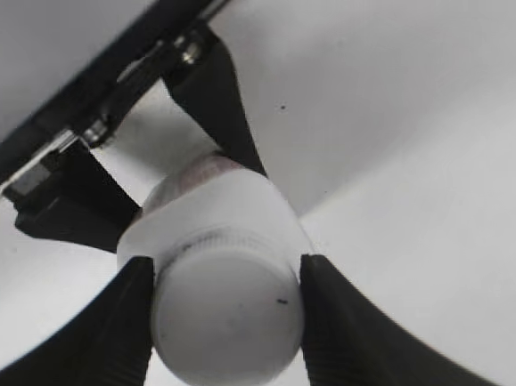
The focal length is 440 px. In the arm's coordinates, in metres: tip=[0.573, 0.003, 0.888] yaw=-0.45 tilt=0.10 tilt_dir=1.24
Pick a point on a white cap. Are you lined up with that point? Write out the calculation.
White cap: pixel (226, 321)
Spot straight below the gripper: (228, 288)
Gap right in the image ≈ -0.001 m
Gap up in the image ≈ -0.002 m
Image right, in the arm's axes = (cos(yaw), sin(yaw)) = (cos(-0.45), sin(-0.45)) = (0.900, -0.435)
Image up, in the arm's axes = (-sin(yaw), cos(yaw)) = (0.435, 0.900)
Move = gap right × image right + gap up × image up = -0.001 × (0.900, -0.435) + (-0.002) × (0.435, 0.900) = (-0.002, -0.001) m
New position = tip + move = (0.573, 0.003) + (-0.002, -0.001) = (0.571, 0.002) m
Distance to move = √((-0.002)² + (-0.001)²) = 0.002 m
Lined up (within 0.02 m)? 0.002 < 0.02, so yes
